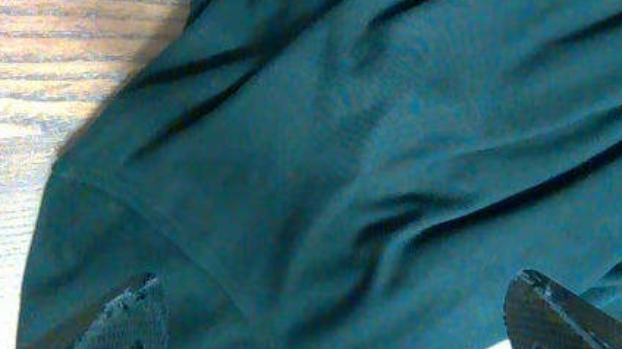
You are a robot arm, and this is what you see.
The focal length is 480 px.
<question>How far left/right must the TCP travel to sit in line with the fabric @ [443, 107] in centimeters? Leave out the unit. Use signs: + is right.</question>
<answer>6.6</answer>
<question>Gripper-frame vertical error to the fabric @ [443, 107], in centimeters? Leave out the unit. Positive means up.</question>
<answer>-4.6</answer>
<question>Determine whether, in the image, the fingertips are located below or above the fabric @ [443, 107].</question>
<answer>below</answer>
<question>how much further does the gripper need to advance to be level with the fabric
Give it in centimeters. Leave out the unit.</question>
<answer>20.0</answer>
